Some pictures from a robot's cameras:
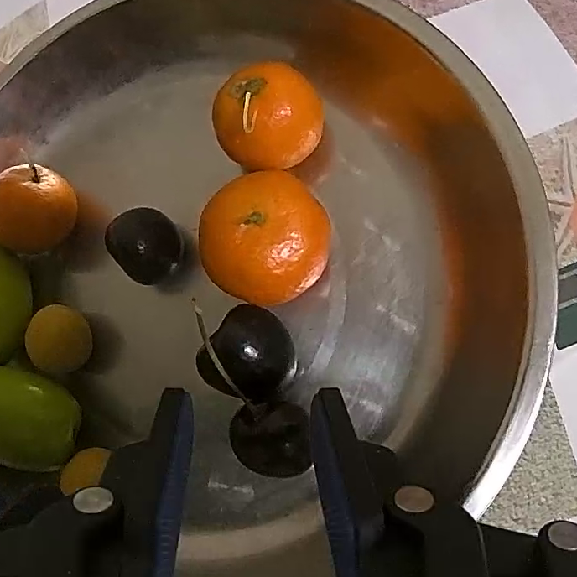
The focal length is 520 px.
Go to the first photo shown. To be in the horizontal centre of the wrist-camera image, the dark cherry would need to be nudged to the right.
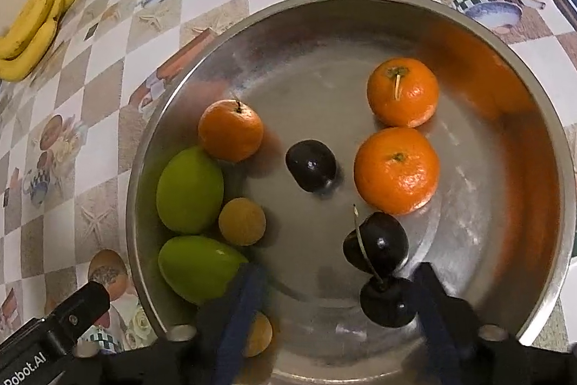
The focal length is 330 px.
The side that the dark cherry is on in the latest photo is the right.
